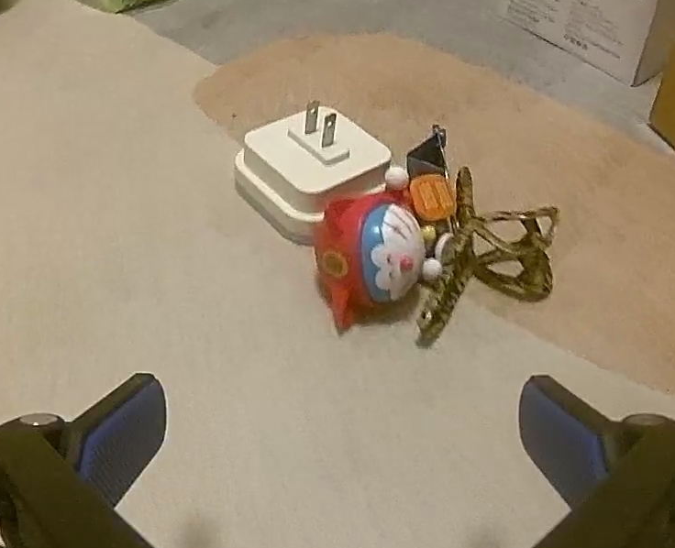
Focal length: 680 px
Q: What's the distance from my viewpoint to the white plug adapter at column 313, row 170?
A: 30.3 centimeters
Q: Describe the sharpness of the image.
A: The image is somewhat soft and grainy, with fine details smeared.
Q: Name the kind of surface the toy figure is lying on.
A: A beige, fabric-like surface
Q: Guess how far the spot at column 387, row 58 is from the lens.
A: 44.2 centimeters
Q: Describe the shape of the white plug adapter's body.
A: It is a squarish block with rounded corners and a stepped edge.
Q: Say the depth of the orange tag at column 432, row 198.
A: 28.9 centimeters
